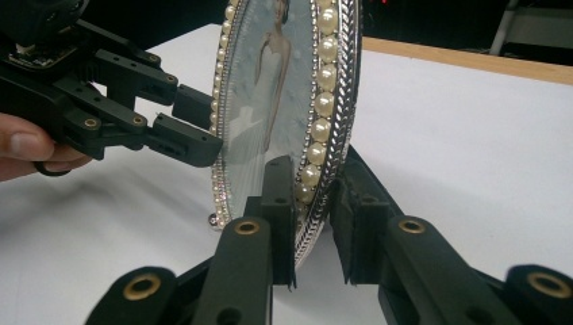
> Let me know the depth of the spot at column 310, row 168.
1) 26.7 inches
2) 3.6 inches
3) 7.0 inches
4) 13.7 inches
2
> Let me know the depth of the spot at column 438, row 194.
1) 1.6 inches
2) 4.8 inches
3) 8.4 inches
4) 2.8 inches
3
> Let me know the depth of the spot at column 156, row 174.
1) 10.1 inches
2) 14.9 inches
1
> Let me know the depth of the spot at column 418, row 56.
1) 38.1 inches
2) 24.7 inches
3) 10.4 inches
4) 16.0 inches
4
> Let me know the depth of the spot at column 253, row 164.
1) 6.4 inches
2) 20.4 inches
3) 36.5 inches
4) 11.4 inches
1
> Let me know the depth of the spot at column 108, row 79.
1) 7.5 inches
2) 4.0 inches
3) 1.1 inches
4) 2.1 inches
1
